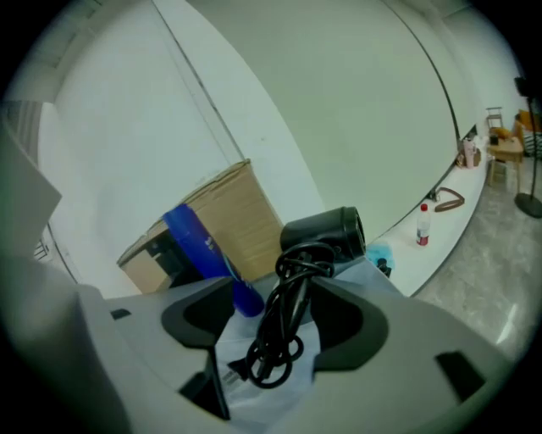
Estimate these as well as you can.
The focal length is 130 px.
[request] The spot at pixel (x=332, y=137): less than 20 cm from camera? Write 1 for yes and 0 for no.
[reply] 0
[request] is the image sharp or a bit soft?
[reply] a bit soft and blurry
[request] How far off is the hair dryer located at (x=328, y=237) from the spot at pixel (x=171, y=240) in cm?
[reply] The distance is about 21.0 cm.
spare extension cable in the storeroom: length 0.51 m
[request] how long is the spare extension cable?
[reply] 0.51 m
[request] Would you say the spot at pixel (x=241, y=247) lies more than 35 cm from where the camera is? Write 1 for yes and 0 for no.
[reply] 0
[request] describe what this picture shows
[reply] A fisheye wrist view of a gripper around a black hair-dryer-like item with a bundled cord, with a blue cylindrical item, a cardboard box, white surfaces and a room with a grey floor behind.
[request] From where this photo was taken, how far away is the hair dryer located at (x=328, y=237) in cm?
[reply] Around 15.7 cm.
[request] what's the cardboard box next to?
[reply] The cardboard box is next to the blue cylindrical item.
